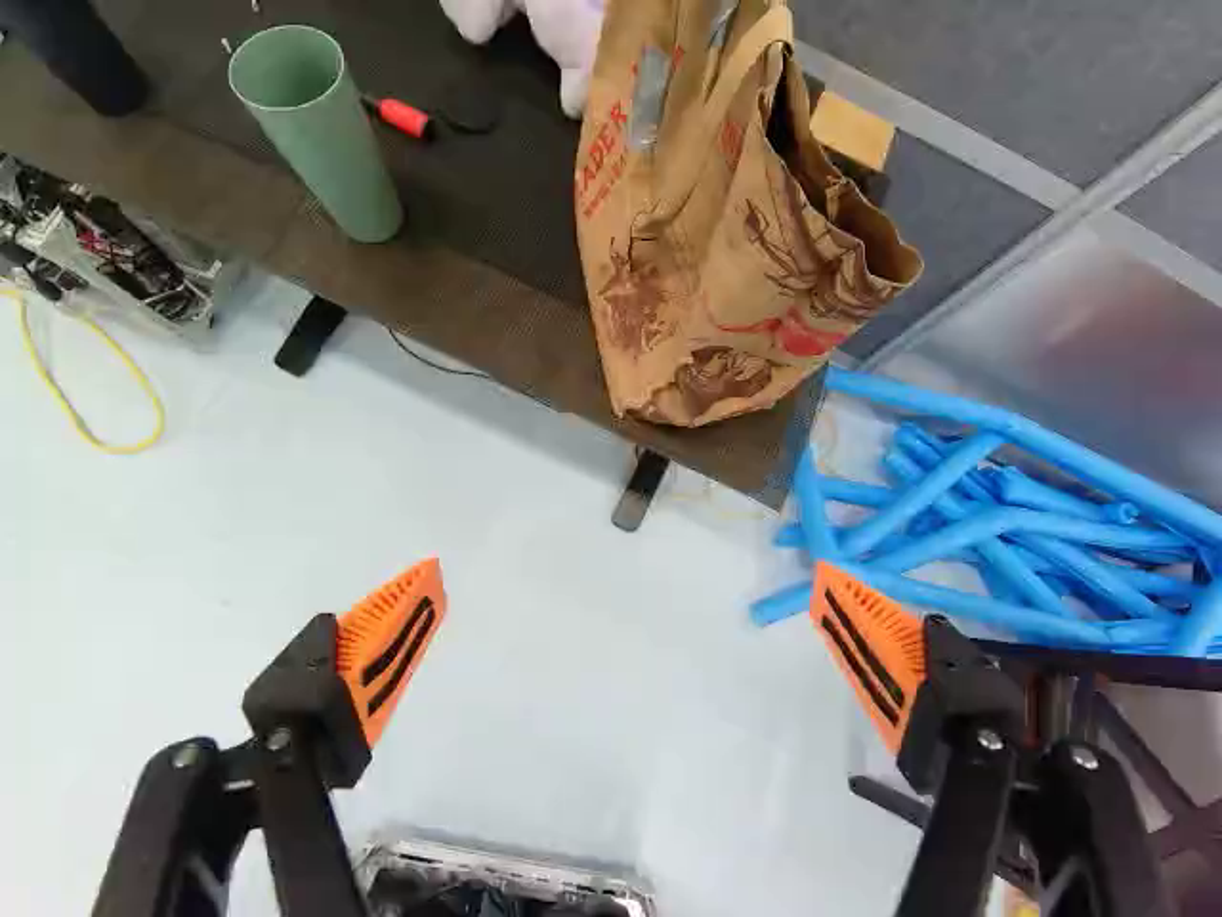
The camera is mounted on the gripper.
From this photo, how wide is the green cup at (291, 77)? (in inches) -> 3.1
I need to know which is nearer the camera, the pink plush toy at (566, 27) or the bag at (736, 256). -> bag
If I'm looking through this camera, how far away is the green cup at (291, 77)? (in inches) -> 15.0
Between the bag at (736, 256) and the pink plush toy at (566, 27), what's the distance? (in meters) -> 0.484
